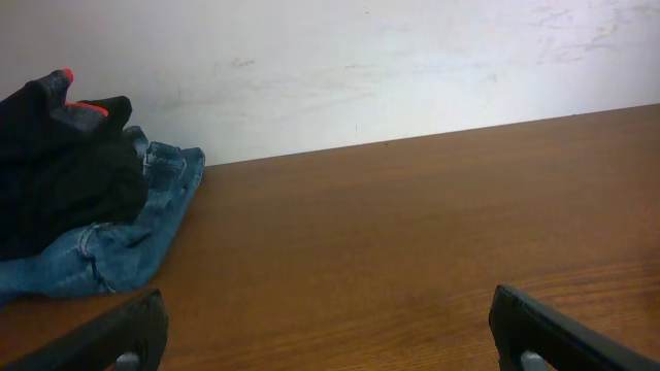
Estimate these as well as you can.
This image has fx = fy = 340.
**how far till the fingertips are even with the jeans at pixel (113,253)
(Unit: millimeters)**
approx. 206 millimeters

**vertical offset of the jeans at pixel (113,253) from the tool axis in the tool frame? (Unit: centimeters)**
down: 13.8 centimeters

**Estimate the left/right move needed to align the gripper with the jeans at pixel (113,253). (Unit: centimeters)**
left: 22.4 centimeters

